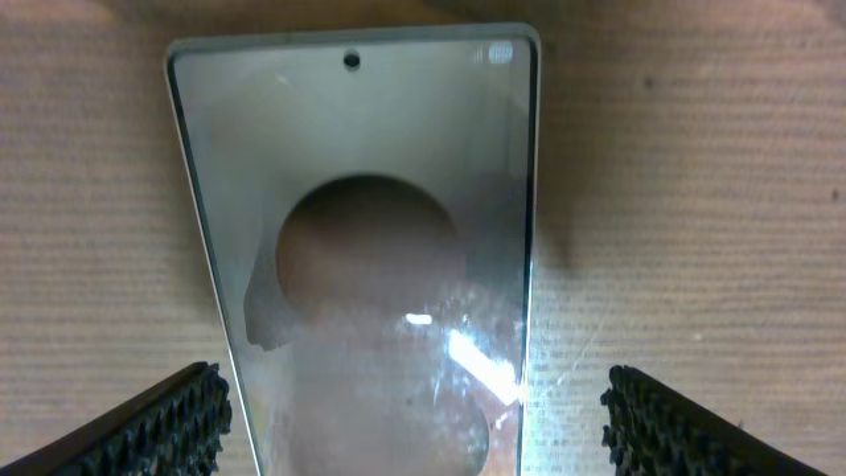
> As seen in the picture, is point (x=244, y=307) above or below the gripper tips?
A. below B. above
B
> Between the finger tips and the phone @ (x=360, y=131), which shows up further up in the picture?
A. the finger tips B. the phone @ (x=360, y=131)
B
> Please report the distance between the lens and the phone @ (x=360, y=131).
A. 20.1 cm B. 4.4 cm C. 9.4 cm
C
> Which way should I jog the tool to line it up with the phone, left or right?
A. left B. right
A
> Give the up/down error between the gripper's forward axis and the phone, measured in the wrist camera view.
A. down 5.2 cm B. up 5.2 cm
B
